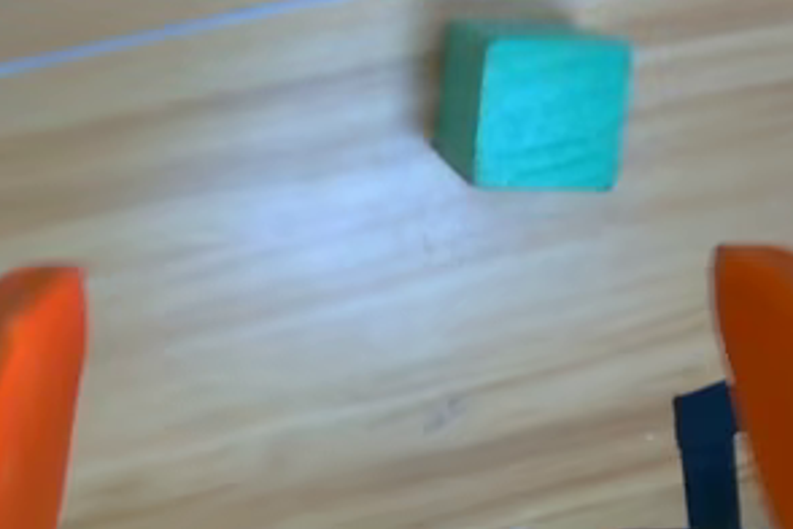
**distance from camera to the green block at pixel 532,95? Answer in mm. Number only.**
274

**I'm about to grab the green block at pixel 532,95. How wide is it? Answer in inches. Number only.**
2

